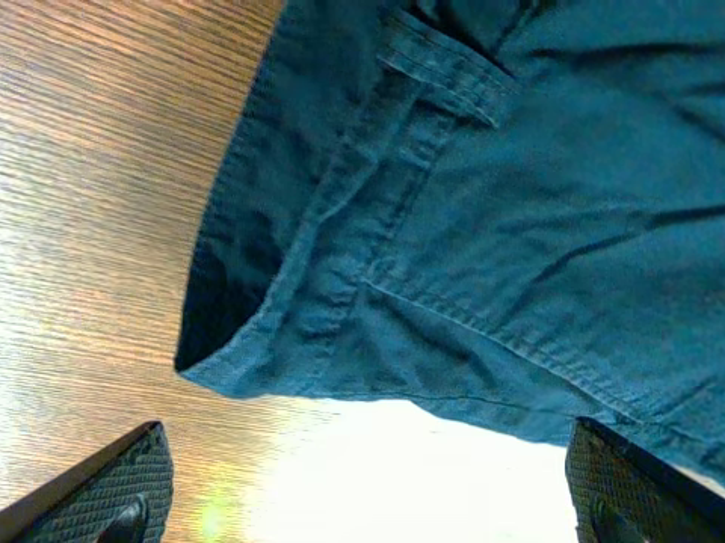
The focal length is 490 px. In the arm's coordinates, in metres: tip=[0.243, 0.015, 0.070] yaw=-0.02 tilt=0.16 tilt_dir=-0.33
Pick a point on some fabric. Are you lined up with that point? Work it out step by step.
Fabric: pixel (527, 236)
Spot straight below the gripper: (343, 303)
Error right in the image ≈ 0.059 m
Error up in the image ≈ 0.012 m
Image right, in the arm's axes = (cos(yaw), sin(yaw)) = (cos(-0.02), sin(-0.02)) = (1.000, -0.020)
Image up, in the arm's axes = (-sin(yaw), cos(yaw)) = (0.020, 1.000)
Move = error right × image right + error up × image up = 0.059 × (1.000, -0.020) + 0.012 × (0.020, 1.000) = (0.059, 0.011) m
New position = tip + move = (0.243, 0.015) + (0.059, 0.011) = (0.302, 0.026) m
Distance to move = √(0.059² + 0.011²) = 0.060 m
Lined up (within 0.02 m)? 0.060 ≥ 0.02, so no
